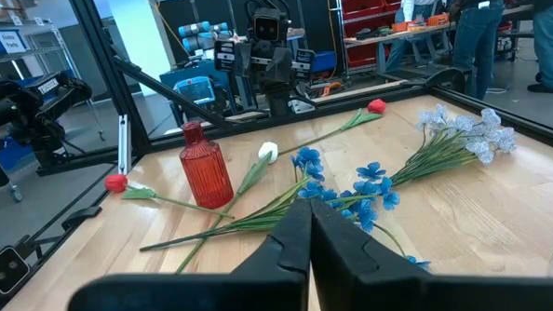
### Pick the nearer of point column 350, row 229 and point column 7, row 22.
point column 350, row 229

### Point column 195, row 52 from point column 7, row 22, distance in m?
2.80 metres

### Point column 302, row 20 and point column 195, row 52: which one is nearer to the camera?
point column 195, row 52

